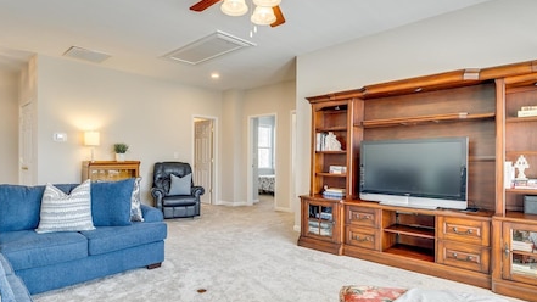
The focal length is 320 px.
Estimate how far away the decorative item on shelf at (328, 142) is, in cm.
419.5
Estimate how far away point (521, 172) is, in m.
2.861
